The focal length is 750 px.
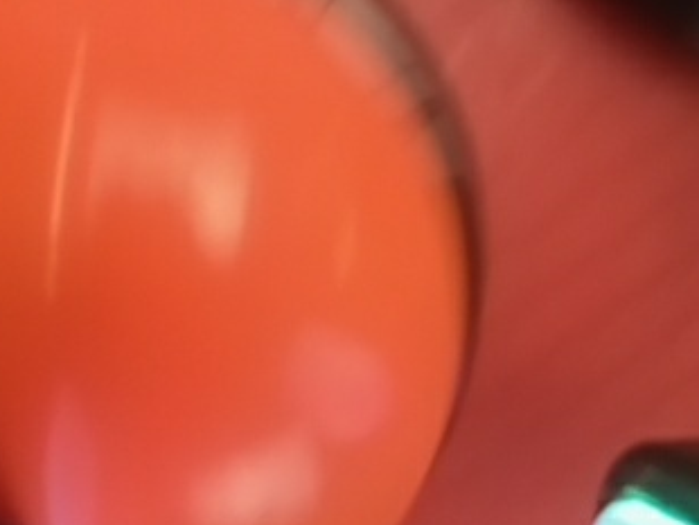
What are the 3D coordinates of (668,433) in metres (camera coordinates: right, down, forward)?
(0.051, 0.027, 0.117)

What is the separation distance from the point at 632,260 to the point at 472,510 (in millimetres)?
45

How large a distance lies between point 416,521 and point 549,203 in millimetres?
52

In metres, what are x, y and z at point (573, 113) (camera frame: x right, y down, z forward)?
(0.032, -0.021, 0.107)

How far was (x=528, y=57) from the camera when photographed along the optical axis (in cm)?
10.5

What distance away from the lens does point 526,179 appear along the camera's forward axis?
0.352 feet

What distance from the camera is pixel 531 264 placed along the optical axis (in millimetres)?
110

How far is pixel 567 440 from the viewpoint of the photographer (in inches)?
4.52

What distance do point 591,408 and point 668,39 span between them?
0.055 m

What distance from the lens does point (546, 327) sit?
0.111 metres

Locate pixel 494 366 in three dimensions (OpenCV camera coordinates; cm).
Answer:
(2.2, 1.5, 11.1)

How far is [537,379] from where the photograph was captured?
0.112 m

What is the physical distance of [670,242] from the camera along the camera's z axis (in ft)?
0.366

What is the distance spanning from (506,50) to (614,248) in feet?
0.108

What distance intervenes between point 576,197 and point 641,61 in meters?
0.021

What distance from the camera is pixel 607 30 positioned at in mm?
105

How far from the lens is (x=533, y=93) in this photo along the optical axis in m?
0.105

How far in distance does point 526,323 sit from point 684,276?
0.026 meters
